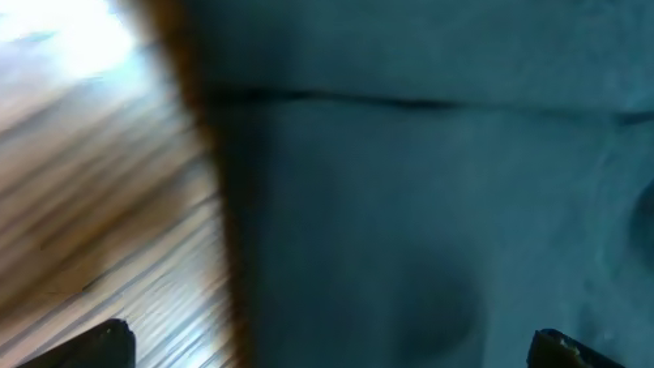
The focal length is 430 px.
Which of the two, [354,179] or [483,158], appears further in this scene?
[483,158]

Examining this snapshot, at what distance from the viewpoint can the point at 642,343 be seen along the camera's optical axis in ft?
0.786

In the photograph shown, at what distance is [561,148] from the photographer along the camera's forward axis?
0.193 metres

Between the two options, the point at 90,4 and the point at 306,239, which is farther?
the point at 306,239

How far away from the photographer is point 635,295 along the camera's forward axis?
0.237 m

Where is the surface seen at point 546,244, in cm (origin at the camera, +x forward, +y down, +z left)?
(19.7, 2.9, -10.4)

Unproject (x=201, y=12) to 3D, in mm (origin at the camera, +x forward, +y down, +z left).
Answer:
(114, -45, 33)

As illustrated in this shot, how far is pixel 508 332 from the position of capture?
0.186m

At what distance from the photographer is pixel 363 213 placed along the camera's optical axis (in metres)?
0.146

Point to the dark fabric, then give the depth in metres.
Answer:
(437, 154), 0.158 metres

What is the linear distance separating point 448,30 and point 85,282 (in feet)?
0.450

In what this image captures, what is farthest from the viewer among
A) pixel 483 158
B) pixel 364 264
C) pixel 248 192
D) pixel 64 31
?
pixel 483 158

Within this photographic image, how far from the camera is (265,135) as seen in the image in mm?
127

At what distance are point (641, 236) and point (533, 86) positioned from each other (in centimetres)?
13.4

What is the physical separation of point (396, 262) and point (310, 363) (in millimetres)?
46

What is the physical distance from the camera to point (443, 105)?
0.156m

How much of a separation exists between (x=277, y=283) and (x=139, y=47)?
0.255 feet

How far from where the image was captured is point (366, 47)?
135 millimetres
